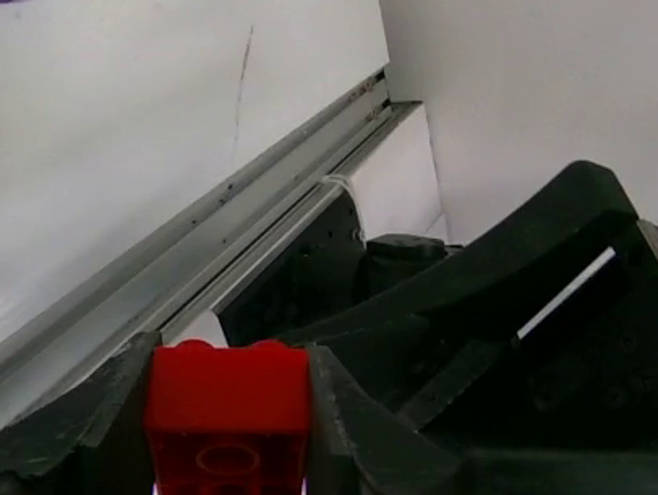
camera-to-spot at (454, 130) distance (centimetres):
71.7
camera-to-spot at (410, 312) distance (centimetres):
16.8
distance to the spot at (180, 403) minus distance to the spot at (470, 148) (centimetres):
-59.7
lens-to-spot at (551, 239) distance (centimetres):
15.9
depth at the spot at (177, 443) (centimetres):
12.1
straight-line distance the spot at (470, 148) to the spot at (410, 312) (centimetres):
57.8
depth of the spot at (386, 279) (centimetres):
43.3
